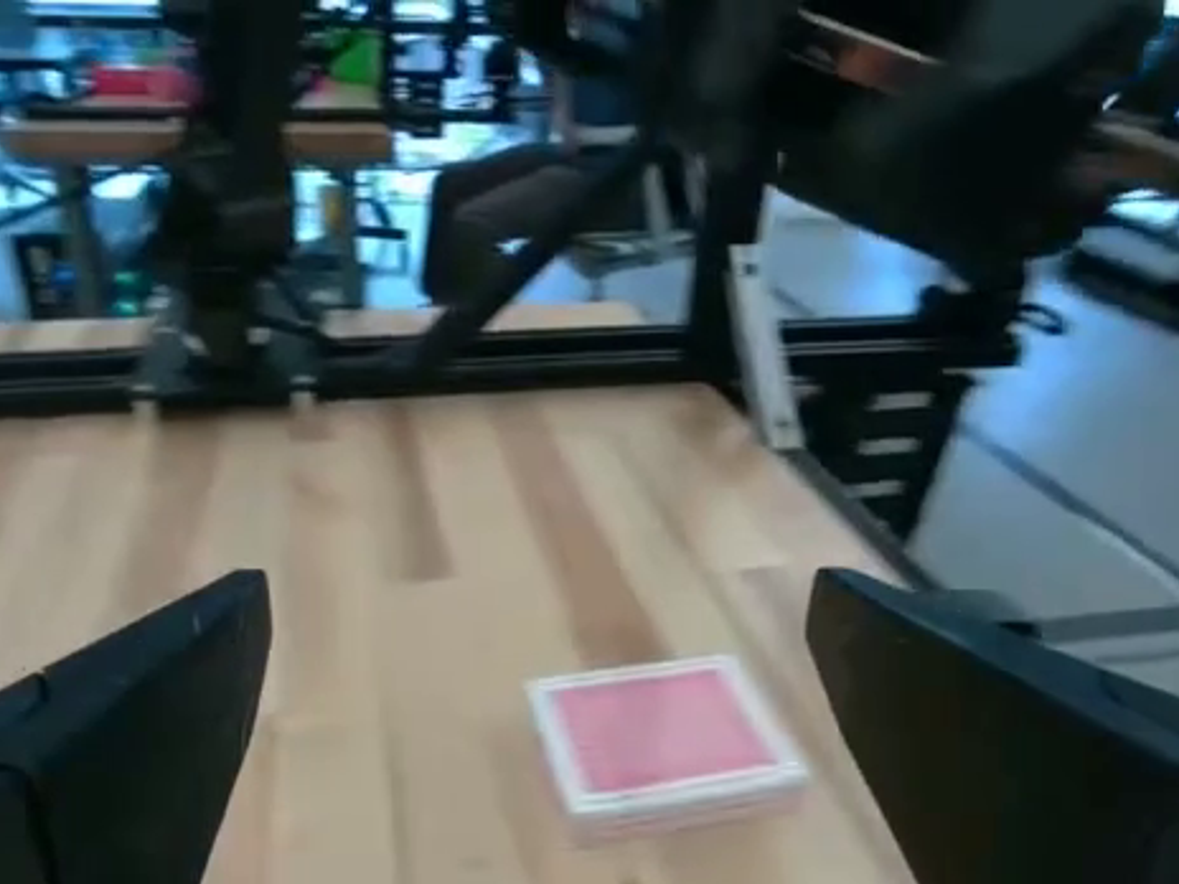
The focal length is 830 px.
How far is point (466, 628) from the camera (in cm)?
39.1
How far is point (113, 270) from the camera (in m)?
1.89
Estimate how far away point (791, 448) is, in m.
0.55
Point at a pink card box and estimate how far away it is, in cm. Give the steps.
Location: (664, 740)
Endpoints: (546, 760), (780, 727)
Size in the image = √((780 - 546)² + (760 - 727)²) = 236 px
Actual size ≈ 9.4 cm
Distance from the camera = focal length × actual size / size in the image = 830 × 9.4 / 236 = 33.1 cm
